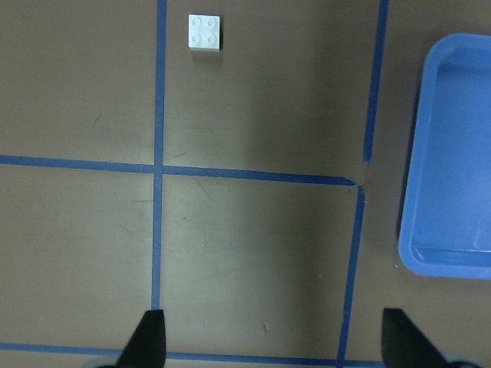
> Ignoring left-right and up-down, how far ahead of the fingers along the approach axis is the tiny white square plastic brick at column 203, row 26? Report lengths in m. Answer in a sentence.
In the pointing direction, the distance still to close between the jaws and the tiny white square plastic brick at column 203, row 26 is 0.232 m.
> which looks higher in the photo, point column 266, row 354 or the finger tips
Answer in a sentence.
The finger tips are higher in the photo.
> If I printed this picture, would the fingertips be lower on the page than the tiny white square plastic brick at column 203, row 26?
Yes.
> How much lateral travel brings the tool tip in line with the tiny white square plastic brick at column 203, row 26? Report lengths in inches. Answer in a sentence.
To be in line with the tiny white square plastic brick at column 203, row 26, the fingertips should slide 2.3 in to the left.
